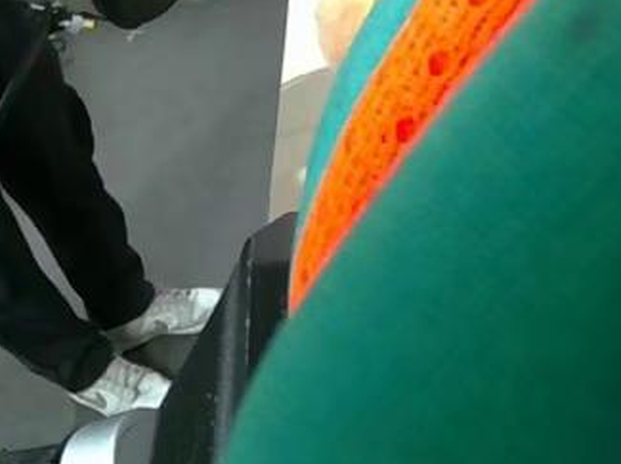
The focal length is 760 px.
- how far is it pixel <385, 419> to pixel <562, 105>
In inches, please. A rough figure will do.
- 1 in
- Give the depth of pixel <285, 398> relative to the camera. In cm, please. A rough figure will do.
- 6 cm
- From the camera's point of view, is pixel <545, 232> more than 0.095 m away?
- Nope
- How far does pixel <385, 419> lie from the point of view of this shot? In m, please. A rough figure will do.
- 0.06 m
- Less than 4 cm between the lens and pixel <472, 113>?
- Nope
